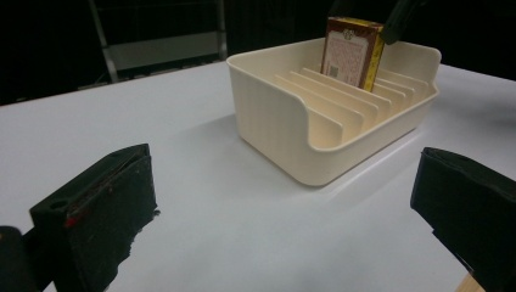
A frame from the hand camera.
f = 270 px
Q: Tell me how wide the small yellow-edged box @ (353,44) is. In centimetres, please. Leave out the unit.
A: 6.4
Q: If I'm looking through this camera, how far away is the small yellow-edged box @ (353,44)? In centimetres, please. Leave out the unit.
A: 28.7
